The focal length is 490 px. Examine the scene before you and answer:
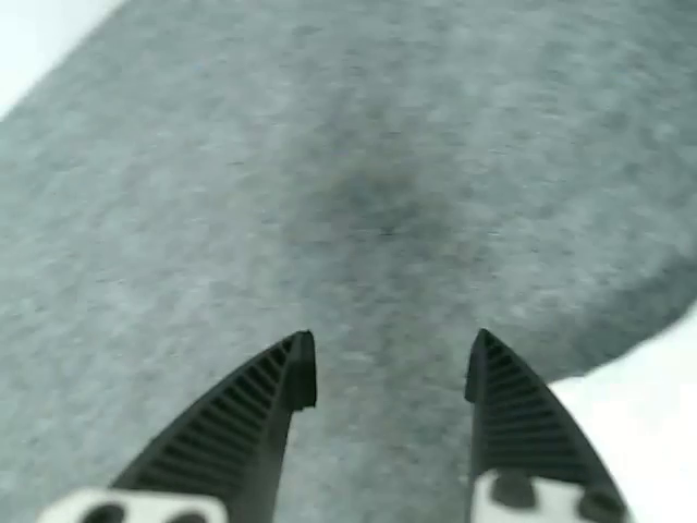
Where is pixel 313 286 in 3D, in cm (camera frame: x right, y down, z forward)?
(-1.7, 1.1, 24.3)

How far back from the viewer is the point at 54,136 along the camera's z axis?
285 millimetres

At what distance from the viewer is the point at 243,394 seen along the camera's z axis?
104 millimetres

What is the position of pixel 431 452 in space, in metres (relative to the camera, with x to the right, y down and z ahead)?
(0.038, 0.085, 0.220)

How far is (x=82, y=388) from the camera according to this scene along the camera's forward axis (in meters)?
0.25

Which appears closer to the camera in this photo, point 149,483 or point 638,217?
point 149,483

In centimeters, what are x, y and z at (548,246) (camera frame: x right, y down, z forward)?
(9.3, -0.7, 22.8)

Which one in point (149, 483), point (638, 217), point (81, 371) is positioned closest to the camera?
point (149, 483)

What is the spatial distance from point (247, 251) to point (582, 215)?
162 millimetres

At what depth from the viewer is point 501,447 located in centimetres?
8.8

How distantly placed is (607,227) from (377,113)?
0.12 metres

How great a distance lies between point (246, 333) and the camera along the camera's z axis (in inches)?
9.62

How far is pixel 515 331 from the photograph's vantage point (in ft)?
0.73

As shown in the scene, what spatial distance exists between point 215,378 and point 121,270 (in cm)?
7.8

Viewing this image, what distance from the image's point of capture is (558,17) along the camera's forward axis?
0.24 metres

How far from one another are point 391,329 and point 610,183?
121 mm

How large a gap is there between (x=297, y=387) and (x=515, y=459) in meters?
0.05

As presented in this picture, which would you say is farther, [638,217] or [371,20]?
[371,20]

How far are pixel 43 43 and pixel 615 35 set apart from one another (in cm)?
30.9

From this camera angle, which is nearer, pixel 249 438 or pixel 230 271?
pixel 249 438

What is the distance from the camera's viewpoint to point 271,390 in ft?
0.36

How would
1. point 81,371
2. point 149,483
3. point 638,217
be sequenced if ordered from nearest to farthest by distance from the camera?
point 149,483 → point 638,217 → point 81,371

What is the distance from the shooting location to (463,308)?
0.23 metres
